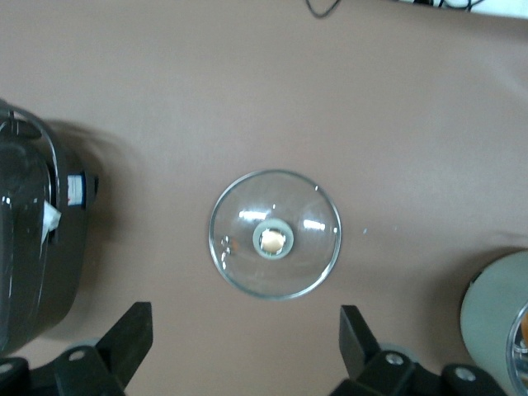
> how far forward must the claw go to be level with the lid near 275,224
0.379 m or so.
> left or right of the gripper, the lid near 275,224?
Right, judging by the image.
